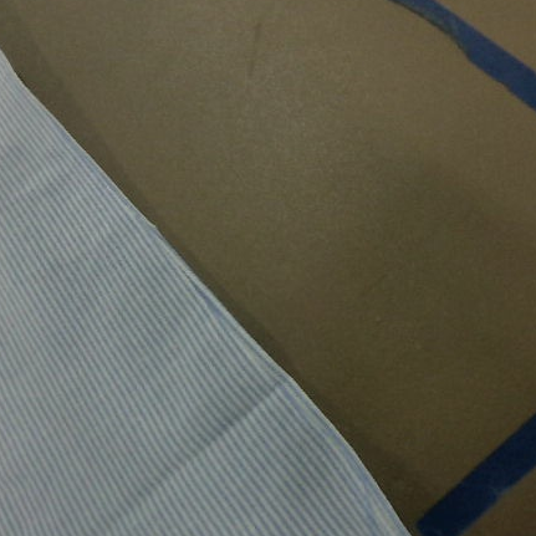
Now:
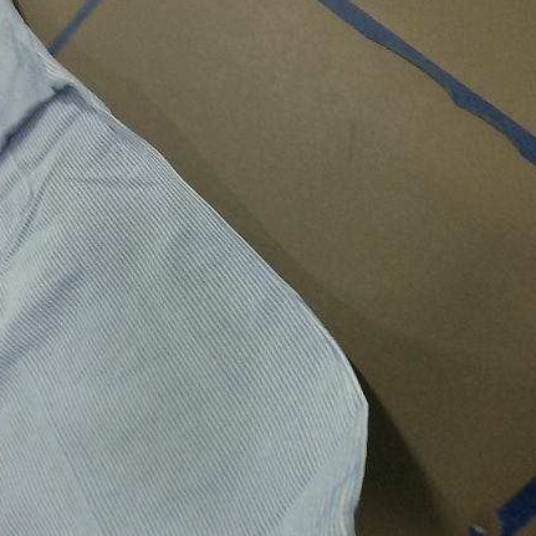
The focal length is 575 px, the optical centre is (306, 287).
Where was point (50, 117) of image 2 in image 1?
out of view
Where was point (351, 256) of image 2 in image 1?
[246, 187]
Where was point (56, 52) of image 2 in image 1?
out of view
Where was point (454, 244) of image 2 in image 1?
[378, 172]
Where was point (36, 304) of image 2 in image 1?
out of view
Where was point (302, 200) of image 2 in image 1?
[189, 117]
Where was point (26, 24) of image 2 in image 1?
out of view
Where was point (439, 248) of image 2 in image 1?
[359, 176]
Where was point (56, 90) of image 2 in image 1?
out of view
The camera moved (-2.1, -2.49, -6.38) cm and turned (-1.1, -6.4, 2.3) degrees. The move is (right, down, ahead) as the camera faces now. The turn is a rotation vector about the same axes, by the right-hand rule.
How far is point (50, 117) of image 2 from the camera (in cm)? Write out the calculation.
In image 1: out of view, so can't triangulate
Estimated depth ~ 37.8 cm
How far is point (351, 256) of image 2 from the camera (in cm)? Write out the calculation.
In image 1: (246, 187)
Lens distortion: small
Corrected for the turn = (246, 187) rotated by (1.1, 6.4, -2.3) degrees = (306, 177)
Shift in y = 177 - 256 = -79 px
Pixels from centre = 177 - 287 = -110 px
Depth = (focal length * move down - pixels from centre * move ahead) / shift = (575 * (-2.49) - (-110) * (-6.38)) / (-79) = (-1431.75 - 701.8) / (-79) = -2133.55 / (-79) = 27.0 cm
